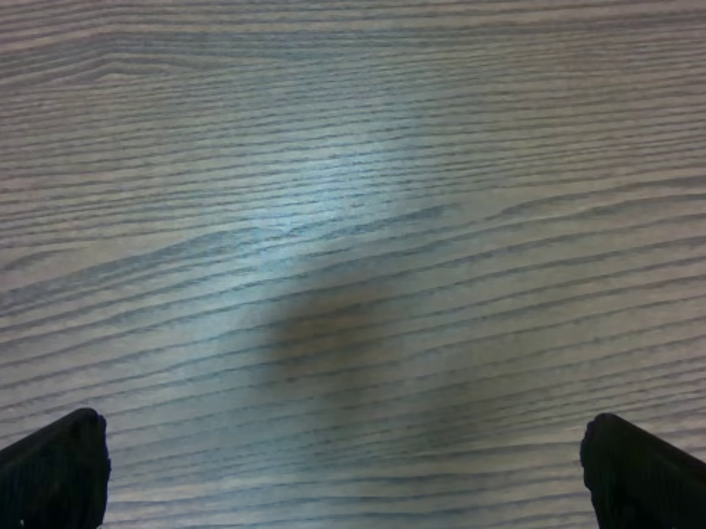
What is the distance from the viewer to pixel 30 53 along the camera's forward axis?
0.744 ft

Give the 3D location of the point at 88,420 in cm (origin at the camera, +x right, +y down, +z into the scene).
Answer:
(-4.9, 2.9, 8.9)

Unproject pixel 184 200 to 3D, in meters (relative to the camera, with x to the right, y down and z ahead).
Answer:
(-0.081, -0.031, 0.230)

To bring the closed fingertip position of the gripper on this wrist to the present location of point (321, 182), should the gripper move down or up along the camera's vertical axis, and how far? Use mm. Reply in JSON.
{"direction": "up", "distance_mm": 74}

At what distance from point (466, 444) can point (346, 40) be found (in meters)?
0.208

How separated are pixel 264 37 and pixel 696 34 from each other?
21.9cm

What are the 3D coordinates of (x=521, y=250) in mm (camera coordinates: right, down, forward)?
(84, -7, 237)

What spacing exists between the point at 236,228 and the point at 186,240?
0.025 metres

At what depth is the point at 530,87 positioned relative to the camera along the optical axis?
0.237m

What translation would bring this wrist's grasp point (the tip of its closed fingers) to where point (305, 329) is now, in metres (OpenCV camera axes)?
(-0.024, -0.003, 0.137)

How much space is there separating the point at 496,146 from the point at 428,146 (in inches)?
1.34

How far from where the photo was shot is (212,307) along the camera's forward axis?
0.756 ft

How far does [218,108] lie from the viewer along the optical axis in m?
0.230

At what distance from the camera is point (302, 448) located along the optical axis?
0.762 feet

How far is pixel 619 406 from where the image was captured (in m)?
0.239

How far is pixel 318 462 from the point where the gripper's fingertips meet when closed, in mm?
152

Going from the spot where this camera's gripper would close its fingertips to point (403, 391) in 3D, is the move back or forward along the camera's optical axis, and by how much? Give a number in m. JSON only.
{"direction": "forward", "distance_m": 0.139}

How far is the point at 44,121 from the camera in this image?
0.744 ft

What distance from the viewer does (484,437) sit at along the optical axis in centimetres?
23.6

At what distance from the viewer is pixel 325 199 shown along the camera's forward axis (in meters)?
0.232

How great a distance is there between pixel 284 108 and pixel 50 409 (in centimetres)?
18.3

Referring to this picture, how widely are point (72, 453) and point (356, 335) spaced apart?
0.158 metres
